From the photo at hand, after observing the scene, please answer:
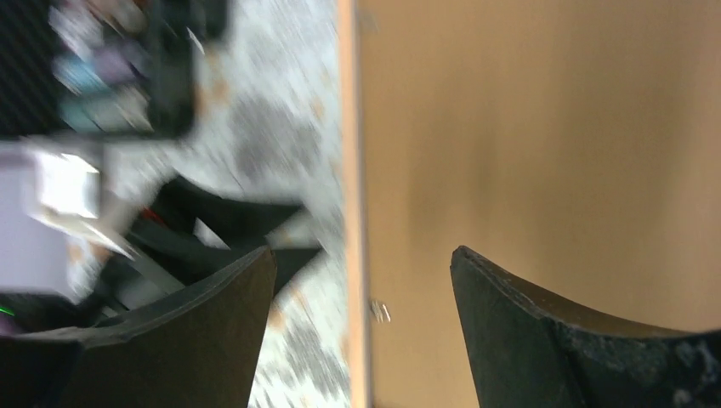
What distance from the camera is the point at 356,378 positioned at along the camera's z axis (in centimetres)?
32.1

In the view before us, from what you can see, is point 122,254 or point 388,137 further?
point 388,137

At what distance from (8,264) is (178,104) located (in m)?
0.49

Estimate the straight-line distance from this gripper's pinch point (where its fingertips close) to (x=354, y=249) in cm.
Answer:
15.3

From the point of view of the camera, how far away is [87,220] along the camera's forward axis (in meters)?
0.22

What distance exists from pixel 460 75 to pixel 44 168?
27.3 cm

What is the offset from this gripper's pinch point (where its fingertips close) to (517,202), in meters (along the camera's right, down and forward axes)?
(0.103, -0.022, 0.094)

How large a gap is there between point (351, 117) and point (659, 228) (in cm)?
21.5

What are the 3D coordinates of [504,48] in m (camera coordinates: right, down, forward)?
(0.096, -0.109, 0.249)

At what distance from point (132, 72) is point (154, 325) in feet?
1.37

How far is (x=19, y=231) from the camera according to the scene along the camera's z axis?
61.6cm

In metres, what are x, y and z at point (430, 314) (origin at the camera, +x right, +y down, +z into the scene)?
(0.052, 0.083, 0.287)

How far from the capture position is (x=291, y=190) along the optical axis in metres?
0.36

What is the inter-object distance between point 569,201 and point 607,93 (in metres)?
0.07

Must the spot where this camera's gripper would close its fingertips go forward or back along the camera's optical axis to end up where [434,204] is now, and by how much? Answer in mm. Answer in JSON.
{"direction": "forward", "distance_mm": 130}

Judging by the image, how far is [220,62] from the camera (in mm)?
405

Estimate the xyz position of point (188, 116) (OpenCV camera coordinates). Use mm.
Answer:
(-200, -104, 415)

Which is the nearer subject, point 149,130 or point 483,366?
point 483,366

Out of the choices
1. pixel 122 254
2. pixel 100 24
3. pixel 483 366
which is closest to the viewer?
pixel 483 366

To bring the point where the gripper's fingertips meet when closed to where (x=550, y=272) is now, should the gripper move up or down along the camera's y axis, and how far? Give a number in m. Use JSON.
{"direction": "down", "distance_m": 0.023}

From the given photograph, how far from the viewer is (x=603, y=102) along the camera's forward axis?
21.9 centimetres

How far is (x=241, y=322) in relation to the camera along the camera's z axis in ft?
0.36

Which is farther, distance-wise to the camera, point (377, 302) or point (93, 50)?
point (93, 50)

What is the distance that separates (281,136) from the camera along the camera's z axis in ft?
1.19

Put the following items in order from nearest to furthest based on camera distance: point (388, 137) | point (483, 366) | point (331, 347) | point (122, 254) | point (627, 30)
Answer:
1. point (483, 366)
2. point (627, 30)
3. point (122, 254)
4. point (388, 137)
5. point (331, 347)

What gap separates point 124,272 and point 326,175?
172mm

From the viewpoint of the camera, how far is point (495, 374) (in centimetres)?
10.0
